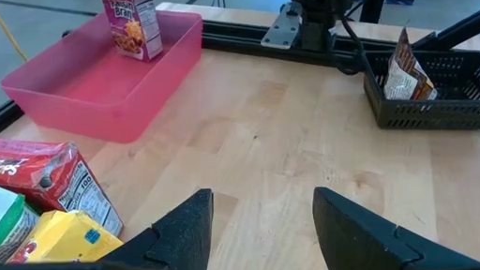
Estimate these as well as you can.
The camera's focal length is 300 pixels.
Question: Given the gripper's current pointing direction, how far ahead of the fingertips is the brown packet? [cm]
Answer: roughly 25.0 cm

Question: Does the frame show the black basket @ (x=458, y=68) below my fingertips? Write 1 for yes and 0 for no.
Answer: 0

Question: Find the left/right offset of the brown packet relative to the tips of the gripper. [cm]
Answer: 18.9 cm to the right

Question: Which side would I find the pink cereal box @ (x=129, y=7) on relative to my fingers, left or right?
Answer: left

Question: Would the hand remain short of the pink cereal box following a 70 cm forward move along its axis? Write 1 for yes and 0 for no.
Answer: 0

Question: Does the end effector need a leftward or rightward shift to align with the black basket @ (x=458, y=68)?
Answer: right

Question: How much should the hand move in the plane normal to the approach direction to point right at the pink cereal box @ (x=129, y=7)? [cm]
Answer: 16.7 cm to the left; 9.7 cm up

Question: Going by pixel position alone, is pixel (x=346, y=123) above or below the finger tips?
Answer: above

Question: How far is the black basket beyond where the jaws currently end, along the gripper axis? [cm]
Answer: roughly 32.2 cm

